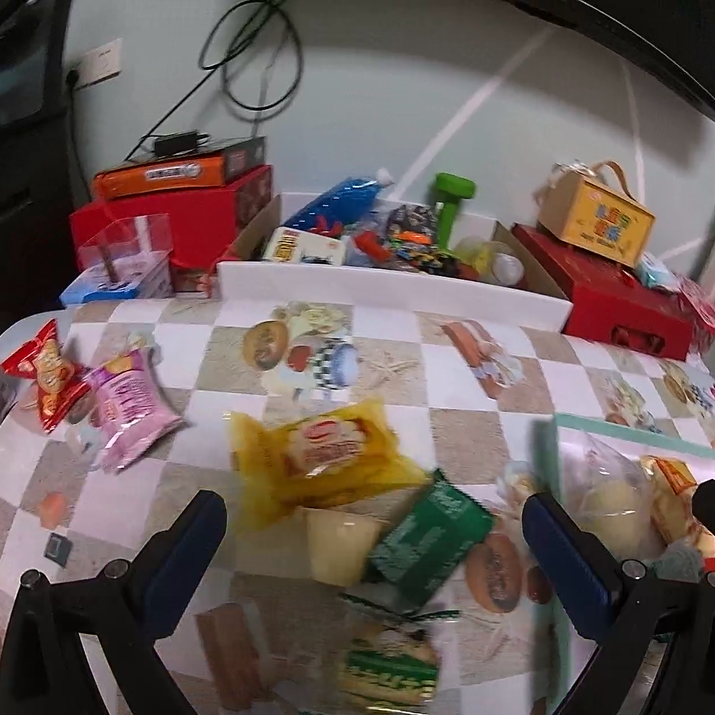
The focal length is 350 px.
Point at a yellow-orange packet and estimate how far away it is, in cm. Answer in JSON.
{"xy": [333, 459], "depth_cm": 18.2}
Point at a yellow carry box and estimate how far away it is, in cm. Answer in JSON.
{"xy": [585, 213], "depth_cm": 46.4}
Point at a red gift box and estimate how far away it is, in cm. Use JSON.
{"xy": [206, 218], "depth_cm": 38.8}
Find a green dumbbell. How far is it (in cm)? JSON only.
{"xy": [451, 189], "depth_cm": 49.5}
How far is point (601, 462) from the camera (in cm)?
21.4
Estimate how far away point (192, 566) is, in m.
0.08
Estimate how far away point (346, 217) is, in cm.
51.4
